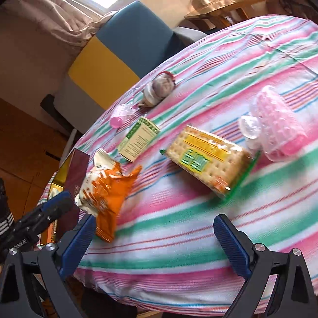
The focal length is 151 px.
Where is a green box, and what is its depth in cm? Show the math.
Pixel: (139, 139)
Edge pixels: (123, 157), (151, 121)
Apparent size = sqrt((151 - 123)^2 + (157 - 121)^2) = 46 px
Actual size ≈ 7.1 cm
Distance from the camera = focal length * actual size / apparent size = 151 * 7.1 / 46 = 23.3 cm
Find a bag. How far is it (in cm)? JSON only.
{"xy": [106, 193], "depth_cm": 19.1}
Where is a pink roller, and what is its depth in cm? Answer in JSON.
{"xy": [277, 127], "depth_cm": 8.2}
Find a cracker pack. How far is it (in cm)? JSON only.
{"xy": [209, 159], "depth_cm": 13.1}
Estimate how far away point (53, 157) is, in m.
1.403
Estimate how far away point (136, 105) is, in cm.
34.3
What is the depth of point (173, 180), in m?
0.173
